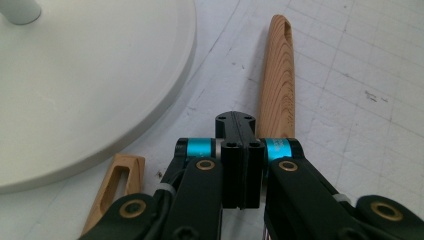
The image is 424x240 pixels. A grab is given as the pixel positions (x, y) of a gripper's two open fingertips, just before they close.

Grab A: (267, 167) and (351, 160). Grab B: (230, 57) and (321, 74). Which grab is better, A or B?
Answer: B

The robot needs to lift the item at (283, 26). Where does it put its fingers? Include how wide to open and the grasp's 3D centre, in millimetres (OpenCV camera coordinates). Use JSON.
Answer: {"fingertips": [[244, 68], [306, 81]], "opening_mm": 42, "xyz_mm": [41, -29, 141]}

